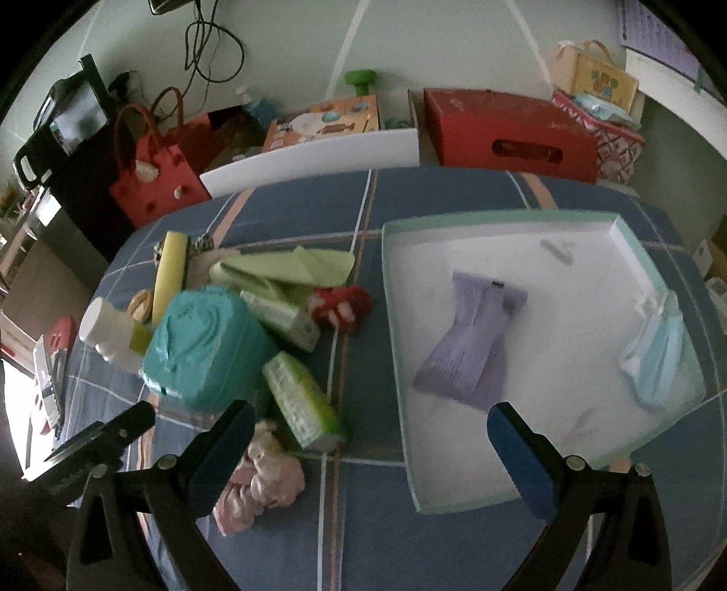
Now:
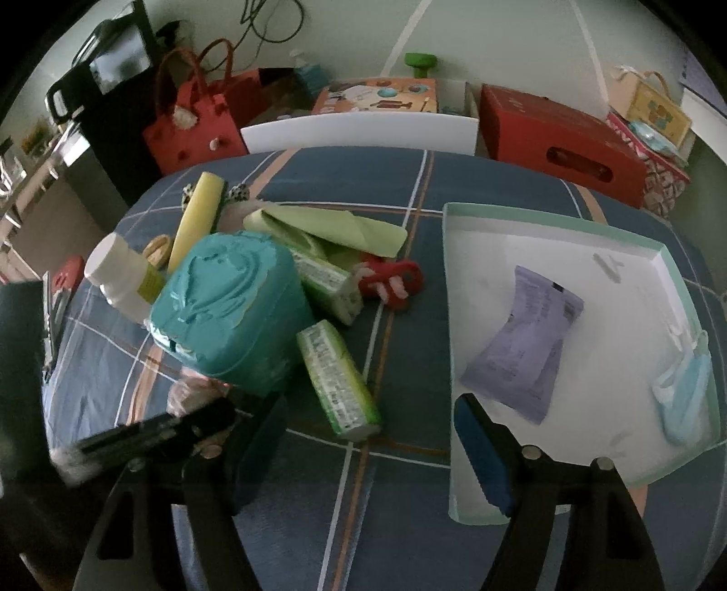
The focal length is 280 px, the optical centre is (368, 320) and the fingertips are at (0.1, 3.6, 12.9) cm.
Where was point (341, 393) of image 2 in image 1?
[301, 411]
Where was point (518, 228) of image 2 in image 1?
[460, 232]
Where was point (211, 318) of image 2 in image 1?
[190, 365]
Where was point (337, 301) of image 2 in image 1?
[293, 334]
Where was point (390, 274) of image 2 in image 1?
[339, 301]
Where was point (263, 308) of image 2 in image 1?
[228, 351]
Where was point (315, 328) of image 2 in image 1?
[275, 360]
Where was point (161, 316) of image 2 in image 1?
[151, 368]
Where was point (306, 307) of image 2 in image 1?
[269, 343]
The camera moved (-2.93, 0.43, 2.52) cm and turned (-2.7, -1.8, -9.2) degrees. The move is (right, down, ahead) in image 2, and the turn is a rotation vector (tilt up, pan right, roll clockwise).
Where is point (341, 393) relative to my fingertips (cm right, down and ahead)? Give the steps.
Match in image 1: (301, 411)
Lens distortion: too large to triangulate
Depth: about 13.5 cm
Right of the camera = (x - centre x) * depth / focal length = (341 - 368) * 13.5 / 280 = -1.3 cm
Down from the camera = (y - centre y) * depth / focal length = (393 - 320) * 13.5 / 280 = 3.5 cm
Offset = (right, down, depth) - fingertips = (-1.3, 3.5, 13.5) - (0.1, 3.6, 12.9) = (-1.4, -0.1, 0.6) cm
Between the fingers? maybe
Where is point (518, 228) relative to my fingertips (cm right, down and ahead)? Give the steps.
Match in image 1: (460, 232)
Lens distortion: too large to triangulate
Depth: about 22.5 cm
Right of the camera: about 14.1 cm
Down from the camera: about -8.7 cm
Offset = (right, down, depth) - fingertips = (14.1, -8.7, 22.5) - (0.1, 3.6, 12.9) = (14.0, -12.3, 9.6) cm
Between the fingers? no
